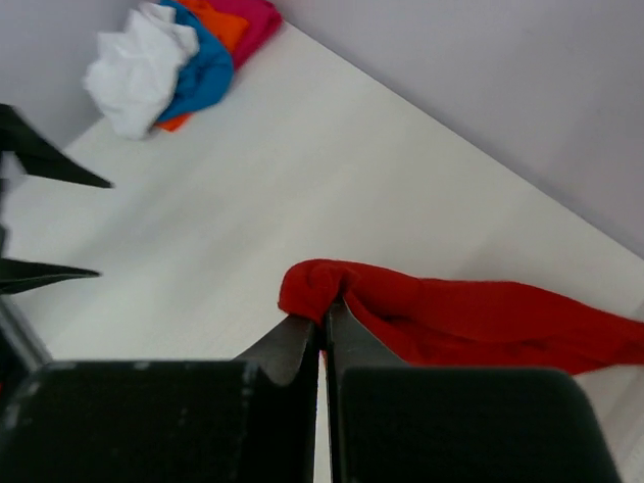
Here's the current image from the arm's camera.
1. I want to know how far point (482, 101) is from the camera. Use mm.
575mm
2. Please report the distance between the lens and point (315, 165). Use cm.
67.0cm
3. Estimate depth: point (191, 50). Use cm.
69.1cm
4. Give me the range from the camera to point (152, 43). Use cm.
69.2cm
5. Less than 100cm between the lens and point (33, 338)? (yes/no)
yes
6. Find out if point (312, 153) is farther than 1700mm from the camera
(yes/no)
no
